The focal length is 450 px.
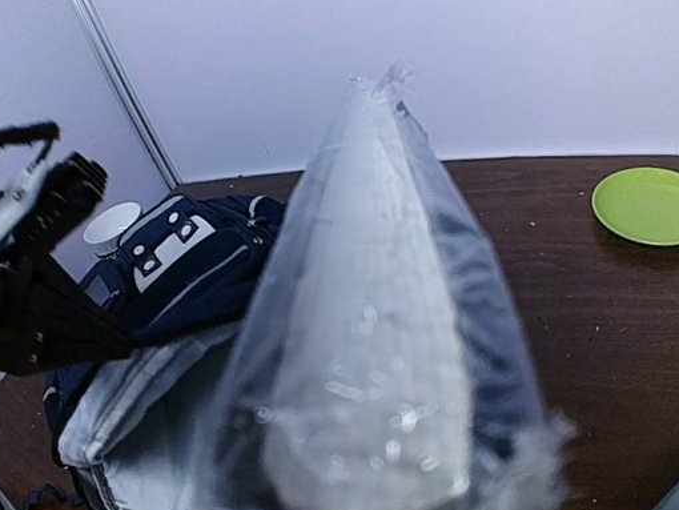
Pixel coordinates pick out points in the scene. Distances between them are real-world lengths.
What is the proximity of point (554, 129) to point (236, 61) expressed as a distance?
0.55 m

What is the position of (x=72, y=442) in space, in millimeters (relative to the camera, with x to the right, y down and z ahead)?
(-200, 139, 277)

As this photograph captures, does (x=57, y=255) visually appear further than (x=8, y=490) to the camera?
Yes

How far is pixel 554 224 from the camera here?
48.4cm

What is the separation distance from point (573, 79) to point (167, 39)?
72.9 cm

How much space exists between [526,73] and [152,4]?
69.0 cm

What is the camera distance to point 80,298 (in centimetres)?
24.0

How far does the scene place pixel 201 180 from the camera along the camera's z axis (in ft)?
3.29

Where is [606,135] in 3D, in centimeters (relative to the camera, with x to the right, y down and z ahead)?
(38.4, -17.4, 55.8)

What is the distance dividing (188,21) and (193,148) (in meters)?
0.29

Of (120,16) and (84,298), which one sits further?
(120,16)

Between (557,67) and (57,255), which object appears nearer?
(557,67)

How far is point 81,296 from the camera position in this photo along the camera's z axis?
242mm

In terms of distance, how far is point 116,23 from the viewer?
2.604ft

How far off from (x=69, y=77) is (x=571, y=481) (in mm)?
1047

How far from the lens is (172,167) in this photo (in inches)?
40.00

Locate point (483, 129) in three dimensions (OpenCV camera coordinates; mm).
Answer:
(218, -191, 644)

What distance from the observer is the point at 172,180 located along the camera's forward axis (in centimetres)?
103.3

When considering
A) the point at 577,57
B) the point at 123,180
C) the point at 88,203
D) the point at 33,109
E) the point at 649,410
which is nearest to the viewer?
the point at 88,203

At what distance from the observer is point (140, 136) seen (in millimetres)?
962

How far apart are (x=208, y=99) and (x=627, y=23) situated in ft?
2.43

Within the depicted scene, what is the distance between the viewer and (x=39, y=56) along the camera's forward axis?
2.342ft

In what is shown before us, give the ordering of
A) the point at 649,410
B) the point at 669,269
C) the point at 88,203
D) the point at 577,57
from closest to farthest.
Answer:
the point at 88,203 → the point at 649,410 → the point at 669,269 → the point at 577,57
